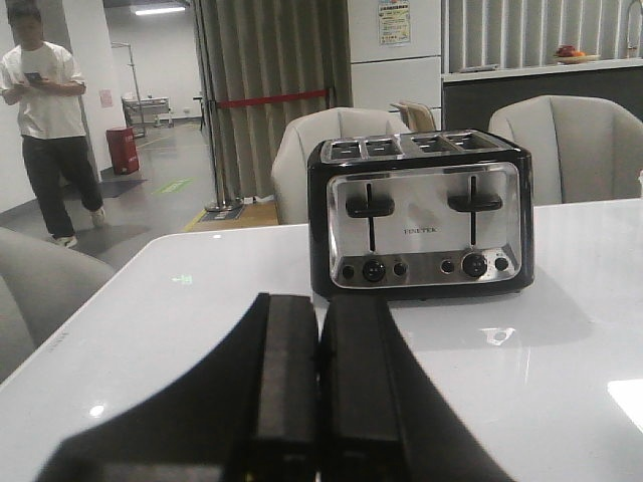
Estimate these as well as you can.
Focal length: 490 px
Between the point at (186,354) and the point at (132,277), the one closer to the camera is the point at (186,354).
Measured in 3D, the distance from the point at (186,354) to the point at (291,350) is 46.0 cm.
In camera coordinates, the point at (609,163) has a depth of 137.3 cm.
